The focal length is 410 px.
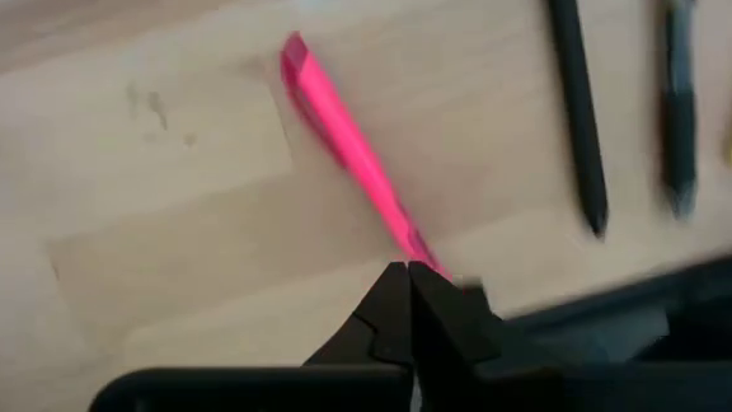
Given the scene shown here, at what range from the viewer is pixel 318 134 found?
0.567 ft

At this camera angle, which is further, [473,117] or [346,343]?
[473,117]

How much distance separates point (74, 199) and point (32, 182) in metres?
0.019

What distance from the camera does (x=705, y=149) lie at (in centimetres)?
17.6

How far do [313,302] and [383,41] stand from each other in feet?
0.381

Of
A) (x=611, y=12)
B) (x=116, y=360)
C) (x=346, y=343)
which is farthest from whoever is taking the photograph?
(x=116, y=360)

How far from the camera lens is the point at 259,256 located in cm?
18.2

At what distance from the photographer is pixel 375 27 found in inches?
6.56

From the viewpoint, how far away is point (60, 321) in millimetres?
186

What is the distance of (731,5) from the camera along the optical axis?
16.6cm

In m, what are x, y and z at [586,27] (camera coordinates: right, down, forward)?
(0.091, -0.073, 0.167)

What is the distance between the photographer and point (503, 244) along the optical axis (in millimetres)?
182

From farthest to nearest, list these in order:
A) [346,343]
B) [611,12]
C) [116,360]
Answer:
[116,360], [611,12], [346,343]

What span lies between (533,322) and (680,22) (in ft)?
0.455

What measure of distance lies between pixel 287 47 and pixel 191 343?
13.8 centimetres

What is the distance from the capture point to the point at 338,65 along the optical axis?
0.169 meters

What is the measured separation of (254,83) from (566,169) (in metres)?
0.137

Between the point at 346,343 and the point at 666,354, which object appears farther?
the point at 666,354

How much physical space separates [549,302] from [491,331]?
0.443 ft

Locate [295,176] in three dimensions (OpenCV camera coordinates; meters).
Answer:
(-0.030, -0.013, 0.176)

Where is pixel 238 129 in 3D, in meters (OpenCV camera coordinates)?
(-0.054, -0.032, 0.173)

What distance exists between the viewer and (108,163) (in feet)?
0.573
